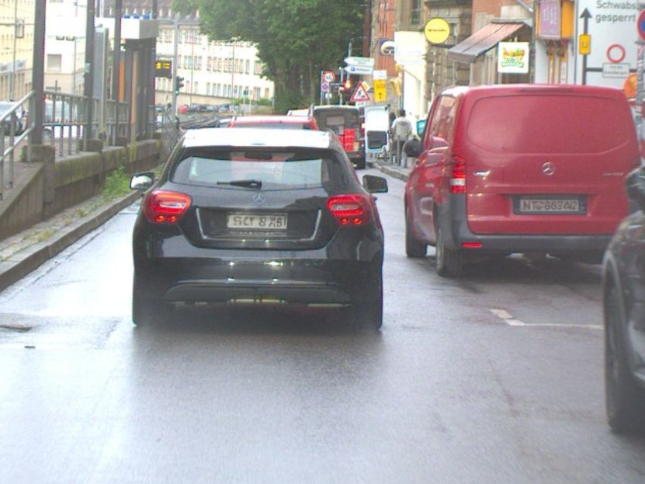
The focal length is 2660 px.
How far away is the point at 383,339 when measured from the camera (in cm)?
1810

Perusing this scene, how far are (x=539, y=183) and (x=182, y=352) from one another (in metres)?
7.47

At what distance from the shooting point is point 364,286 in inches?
704

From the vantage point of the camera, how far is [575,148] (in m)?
24.5

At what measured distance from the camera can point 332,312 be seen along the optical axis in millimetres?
18032

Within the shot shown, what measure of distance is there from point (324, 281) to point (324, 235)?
0.37 meters

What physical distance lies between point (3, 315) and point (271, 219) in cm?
262

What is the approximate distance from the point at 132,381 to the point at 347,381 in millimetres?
1259

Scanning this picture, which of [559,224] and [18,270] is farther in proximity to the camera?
[559,224]

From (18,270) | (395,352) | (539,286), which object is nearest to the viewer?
(395,352)

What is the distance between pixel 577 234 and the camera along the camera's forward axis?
2447cm

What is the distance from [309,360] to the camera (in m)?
16.9

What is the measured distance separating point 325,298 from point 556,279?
297 inches

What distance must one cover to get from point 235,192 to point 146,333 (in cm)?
127

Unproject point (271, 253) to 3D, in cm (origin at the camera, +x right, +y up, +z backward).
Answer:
(-34, -8, -1778)

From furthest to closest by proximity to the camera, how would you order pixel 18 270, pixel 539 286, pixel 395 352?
1. pixel 539 286
2. pixel 18 270
3. pixel 395 352

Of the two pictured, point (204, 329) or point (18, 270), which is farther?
point (18, 270)

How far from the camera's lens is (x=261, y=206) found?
17.9 meters

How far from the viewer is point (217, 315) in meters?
18.0

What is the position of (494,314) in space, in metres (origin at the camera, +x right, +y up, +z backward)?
(1.33, -0.55, -20.70)

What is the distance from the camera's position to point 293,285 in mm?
17815

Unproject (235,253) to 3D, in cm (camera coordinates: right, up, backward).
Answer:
(-58, -8, -1781)

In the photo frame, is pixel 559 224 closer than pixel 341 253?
No
